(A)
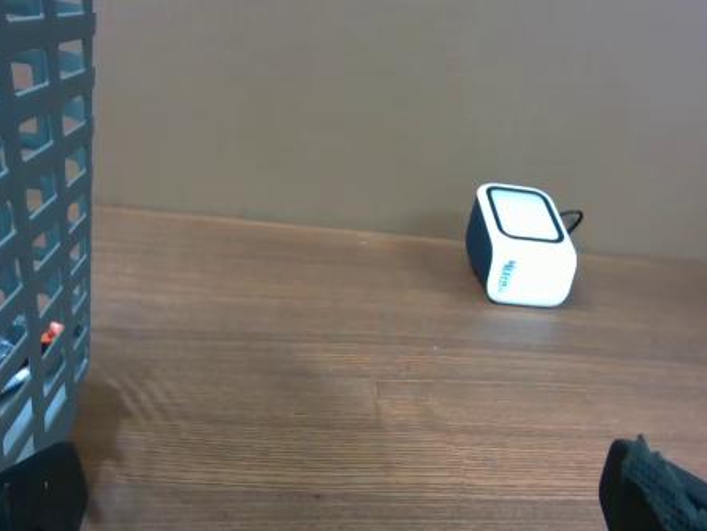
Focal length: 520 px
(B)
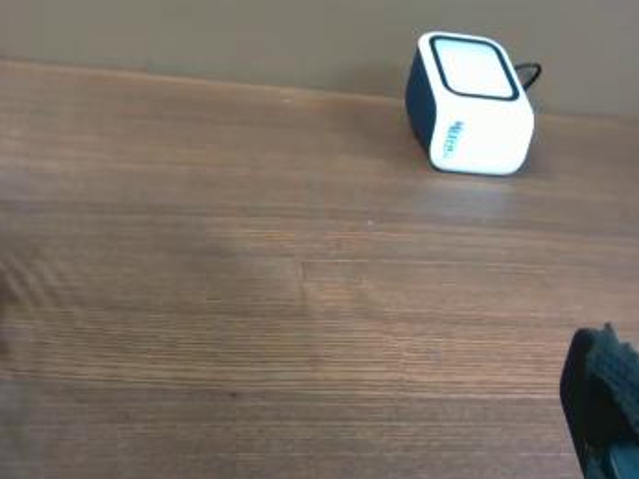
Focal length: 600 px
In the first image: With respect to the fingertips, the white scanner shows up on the right side of the frame.
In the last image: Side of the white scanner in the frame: right.
